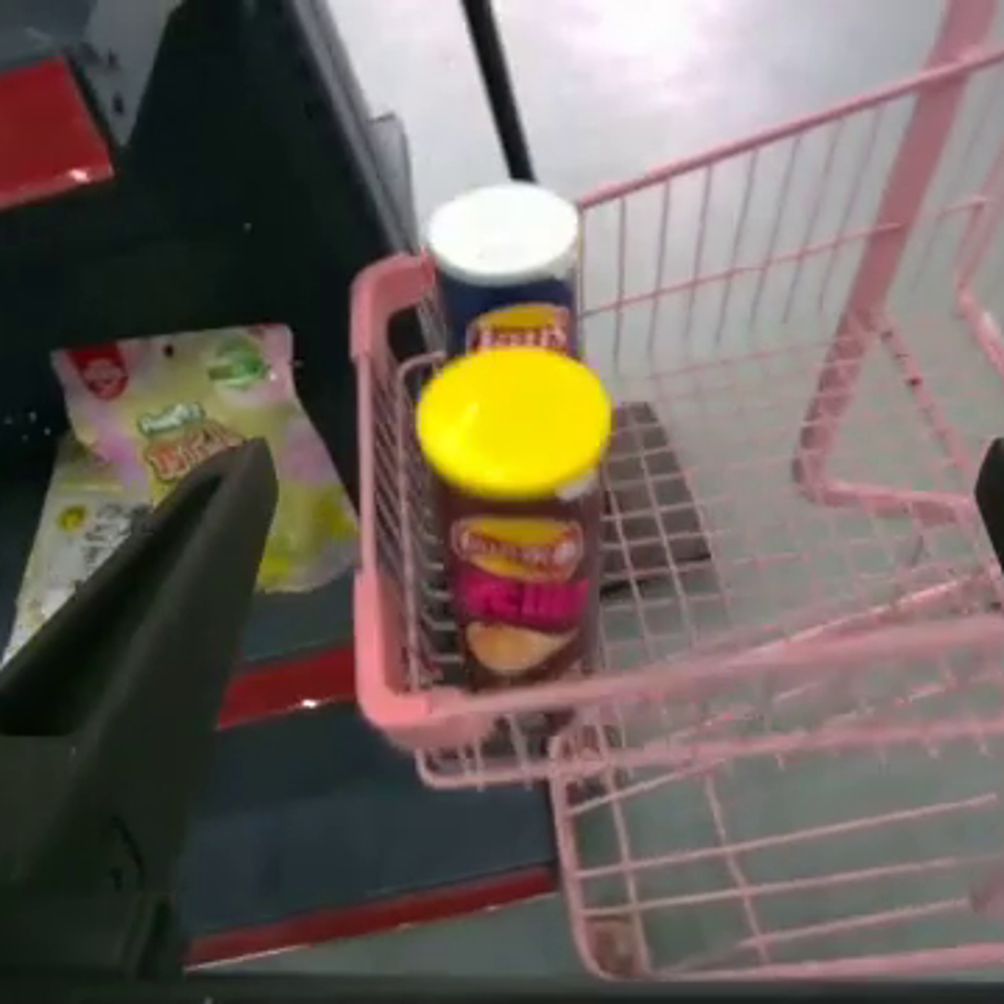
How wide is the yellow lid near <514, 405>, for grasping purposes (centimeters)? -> 6.7 cm
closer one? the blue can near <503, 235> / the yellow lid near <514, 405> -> the yellow lid
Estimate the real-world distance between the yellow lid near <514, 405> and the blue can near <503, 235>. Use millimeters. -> 114 mm
